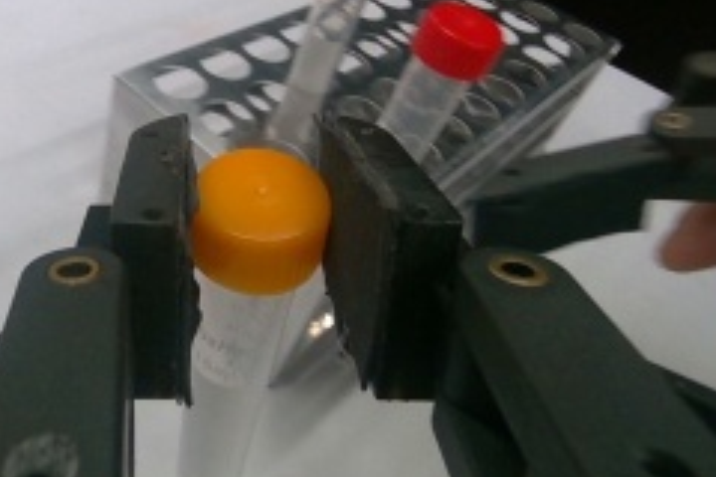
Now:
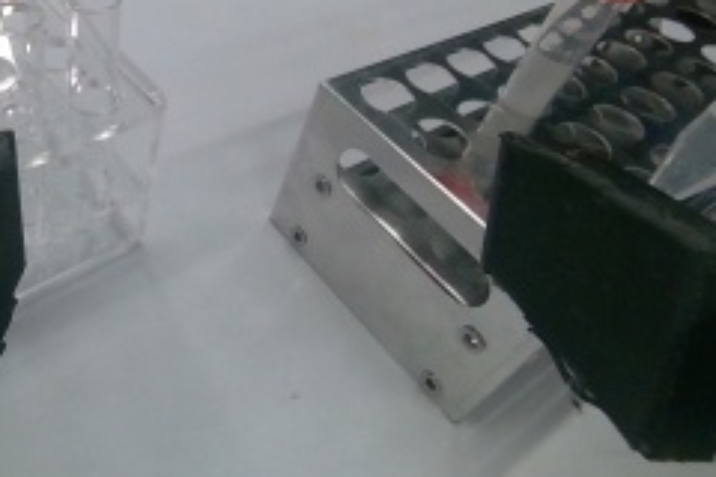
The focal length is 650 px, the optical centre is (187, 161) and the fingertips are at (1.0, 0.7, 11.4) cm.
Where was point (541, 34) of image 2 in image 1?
[317, 17]
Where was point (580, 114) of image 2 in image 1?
[363, 89]
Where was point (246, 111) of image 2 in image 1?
[78, 112]
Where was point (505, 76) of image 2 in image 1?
[293, 57]
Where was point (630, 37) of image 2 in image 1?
[417, 17]
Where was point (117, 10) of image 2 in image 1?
out of view
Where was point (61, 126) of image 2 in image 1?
out of view
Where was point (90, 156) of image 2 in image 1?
out of view
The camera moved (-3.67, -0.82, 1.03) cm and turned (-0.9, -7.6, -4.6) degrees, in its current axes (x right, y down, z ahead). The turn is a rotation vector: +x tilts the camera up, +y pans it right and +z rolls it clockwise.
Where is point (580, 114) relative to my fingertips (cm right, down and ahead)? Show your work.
Same point in image 1: (363, 89)
Lens distortion: small
Without the rotation = (363, 89) rotated by (0.9, 7.6, 4.6) degrees = (466, 94)
Disparity in x = 466 - 580 = -114 px
Pixels from centre = 466 - 187 = 279 px
Depth = (focal length * move right - pixels from centre * move ahead) / disparity = (650 * (-3.67) - 279 * 1.03) / (-114) = (-2385.5 - 287.37) / (-114) = -2672.87 / (-114) = 23.4 cm
Right of the camera = (x - centre x) * depth / focal length = (580 - 187) * 23.4 / 650 = 14.1 cm
Down from the camera = (y - centre y) * depth / focal length = (114 - 161) * 23.4 / 650 = -1.7 cm
Offset = (right, down, depth) - fingertips = (14.1, -1.7, 23.4) - (1.0, 0.7, 11.4) = (13.1, -2.4, 12.0) cm
Would closing now pinch that exact spot? no
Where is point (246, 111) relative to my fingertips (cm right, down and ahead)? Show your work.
Same point in image 1: (78, 112)
Lens distortion: small
Without the rotation = (78, 112) rotated by (0.9, 7.6, 4.6) degrees = (170, 97)
Disparity in x = 170 - 246 = -76 px
Pixels from centre = 170 - 187 = -17 px
Depth = (focal length * move right - pixels from centre * move ahead) / disparity = (650 * (-3.67) - (-17) * 1.03) / (-76) = (-2385.5 - (-17.51)) / (-76) = -2367.99 / (-76) = 31.2 cm
Right of the camera = (x - centre x) * depth / focal length = (246 - 187) * 31.2 / 650 = 2.8 cm
Down from the camera = (y - centre y) * depth / focal length = (111 - 161) * 31.2 / 650 = -2.4 cm
Offset = (right, down, depth) - fingertips = (2.8, -2.4, 31.2) - (1.0, 0.7, 11.4) = (1.8, -3.1, 19.8) cm
Would closing now pinch that exact spot? no
